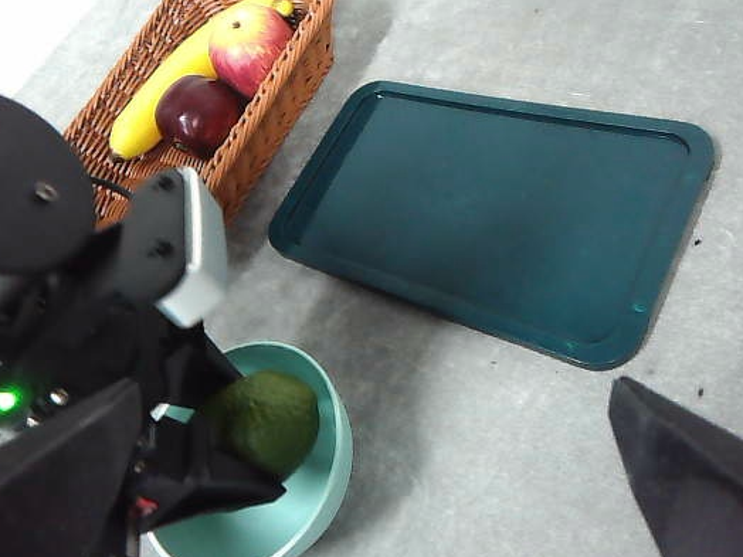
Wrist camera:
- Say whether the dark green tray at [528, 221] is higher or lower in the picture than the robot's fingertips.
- Higher
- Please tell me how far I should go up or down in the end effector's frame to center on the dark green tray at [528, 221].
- Down 0.057 meters
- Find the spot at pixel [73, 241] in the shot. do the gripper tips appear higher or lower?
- Lower
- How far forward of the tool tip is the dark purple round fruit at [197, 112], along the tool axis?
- About 0.392 meters
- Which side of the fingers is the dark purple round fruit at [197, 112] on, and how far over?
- Left 0.136 meters
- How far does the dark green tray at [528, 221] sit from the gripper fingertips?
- About 0.290 meters
